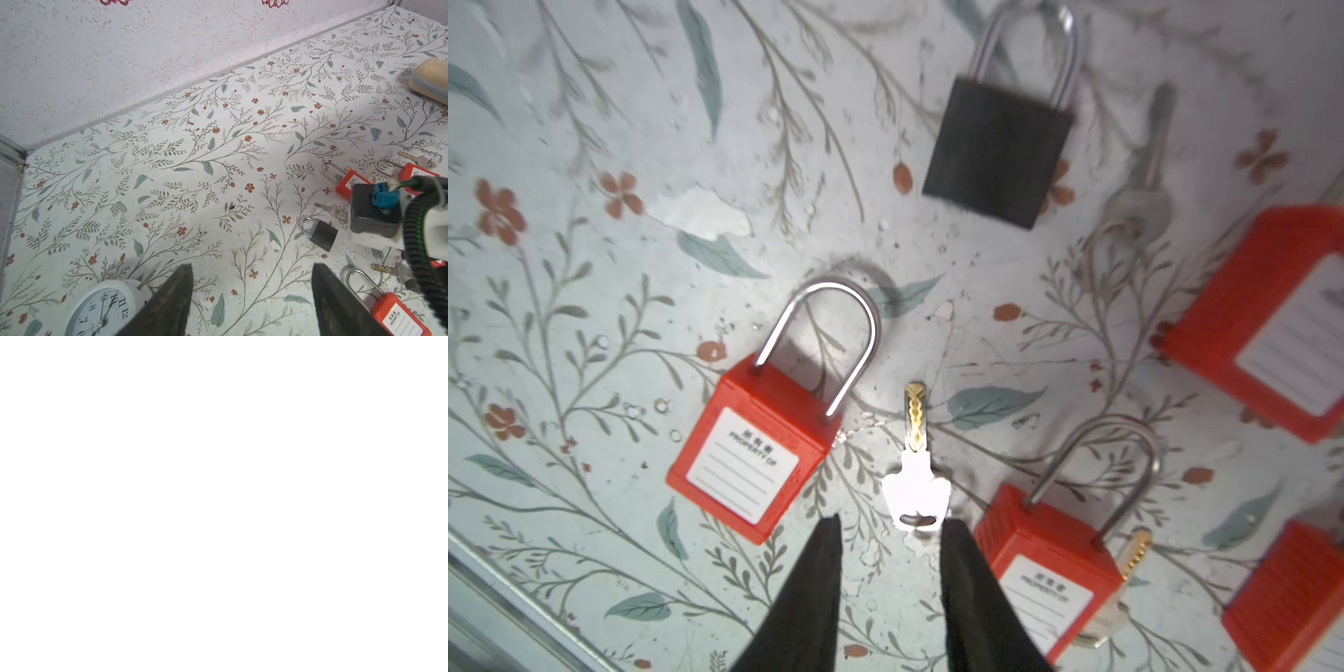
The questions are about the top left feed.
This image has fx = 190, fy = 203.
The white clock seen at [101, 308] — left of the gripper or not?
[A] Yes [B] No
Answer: A
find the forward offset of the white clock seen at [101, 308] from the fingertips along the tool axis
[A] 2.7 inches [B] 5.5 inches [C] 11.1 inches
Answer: A
